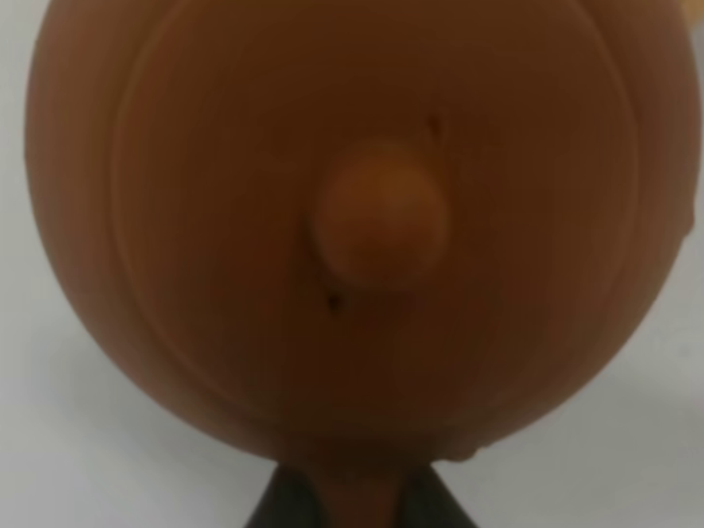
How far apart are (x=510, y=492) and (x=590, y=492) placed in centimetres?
1.7

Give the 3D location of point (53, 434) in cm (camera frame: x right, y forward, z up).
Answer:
(-8.3, 22.5, -4.7)

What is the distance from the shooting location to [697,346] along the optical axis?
0.17 metres

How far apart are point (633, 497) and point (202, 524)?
0.344ft

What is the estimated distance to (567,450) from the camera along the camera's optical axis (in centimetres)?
17.9

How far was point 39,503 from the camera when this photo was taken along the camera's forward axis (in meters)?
0.23

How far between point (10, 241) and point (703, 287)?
0.560ft

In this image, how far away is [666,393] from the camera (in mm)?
171

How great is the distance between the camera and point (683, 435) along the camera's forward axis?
0.17 m

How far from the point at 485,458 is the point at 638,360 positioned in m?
0.04

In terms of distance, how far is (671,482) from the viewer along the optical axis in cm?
17.3

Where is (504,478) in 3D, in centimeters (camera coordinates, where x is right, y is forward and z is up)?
(3.4, 18.5, -4.8)

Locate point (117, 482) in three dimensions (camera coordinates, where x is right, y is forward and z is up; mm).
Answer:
(-63, 220, -59)

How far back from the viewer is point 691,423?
0.559 feet

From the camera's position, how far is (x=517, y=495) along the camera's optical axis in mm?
184

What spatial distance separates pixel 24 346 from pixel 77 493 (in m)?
0.04

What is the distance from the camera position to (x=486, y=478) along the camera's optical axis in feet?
0.61
